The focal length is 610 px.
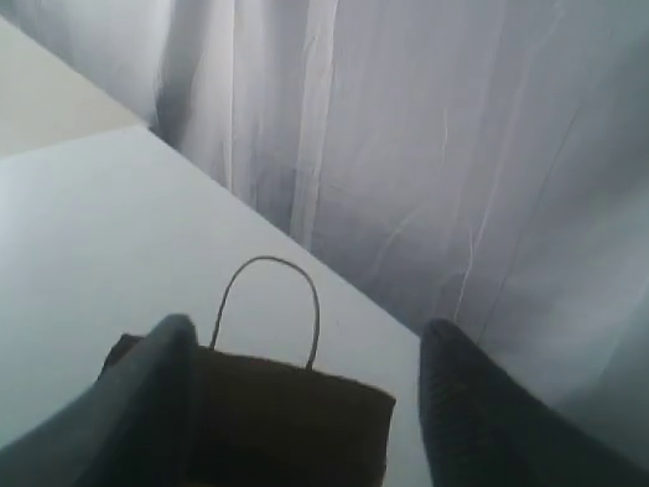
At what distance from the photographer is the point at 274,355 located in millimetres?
835

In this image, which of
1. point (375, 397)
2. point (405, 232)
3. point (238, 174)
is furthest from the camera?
point (238, 174)

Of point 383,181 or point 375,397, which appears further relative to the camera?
point 383,181

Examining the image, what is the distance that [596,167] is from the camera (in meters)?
0.714

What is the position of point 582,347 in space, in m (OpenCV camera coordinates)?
(0.328, 0.131, 0.805)

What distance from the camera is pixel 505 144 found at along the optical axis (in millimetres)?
788

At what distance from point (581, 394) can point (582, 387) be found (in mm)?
12

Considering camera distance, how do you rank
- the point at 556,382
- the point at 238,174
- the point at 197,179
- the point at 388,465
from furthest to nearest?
the point at 238,174 → the point at 197,179 → the point at 556,382 → the point at 388,465

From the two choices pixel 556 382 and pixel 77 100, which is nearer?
pixel 556 382

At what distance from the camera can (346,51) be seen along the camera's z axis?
3.115 ft

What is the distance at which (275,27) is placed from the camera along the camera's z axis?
1.061 m

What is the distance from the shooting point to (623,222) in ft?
2.336

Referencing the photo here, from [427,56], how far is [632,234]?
0.346 m

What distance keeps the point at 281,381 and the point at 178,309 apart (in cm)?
44.3

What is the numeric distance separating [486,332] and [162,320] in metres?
0.469

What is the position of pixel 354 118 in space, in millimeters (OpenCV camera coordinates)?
(50, -204, 985)

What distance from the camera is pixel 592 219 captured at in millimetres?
739

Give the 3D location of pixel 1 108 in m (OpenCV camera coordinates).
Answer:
(-0.691, -0.289, 1.285)

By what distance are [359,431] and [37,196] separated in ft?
2.671

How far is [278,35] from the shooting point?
1.062 metres

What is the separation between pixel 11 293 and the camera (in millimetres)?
857

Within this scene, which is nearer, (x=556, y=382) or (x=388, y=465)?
(x=388, y=465)

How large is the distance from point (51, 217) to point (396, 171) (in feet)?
1.882
